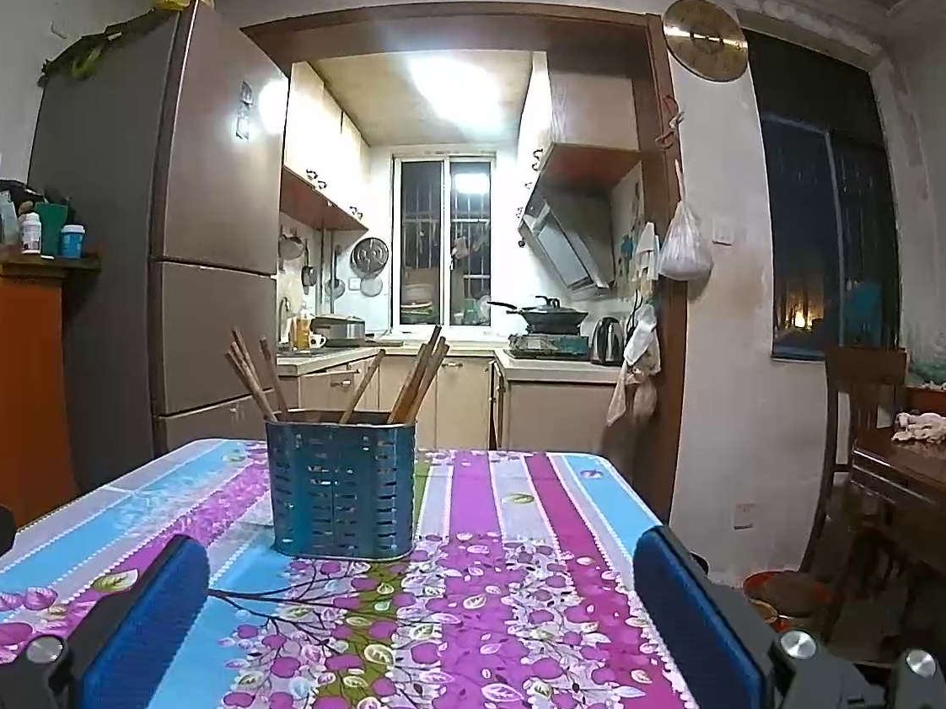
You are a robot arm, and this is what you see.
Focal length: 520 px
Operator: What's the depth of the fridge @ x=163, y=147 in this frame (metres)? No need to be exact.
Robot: Approx. 0.99 metres
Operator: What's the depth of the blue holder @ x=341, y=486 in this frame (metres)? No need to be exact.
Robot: Approx. 0.49 metres
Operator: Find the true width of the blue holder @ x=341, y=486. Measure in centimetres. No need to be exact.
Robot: Approx. 14 centimetres
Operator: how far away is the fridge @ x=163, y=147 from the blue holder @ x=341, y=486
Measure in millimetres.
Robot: Approx. 970 millimetres
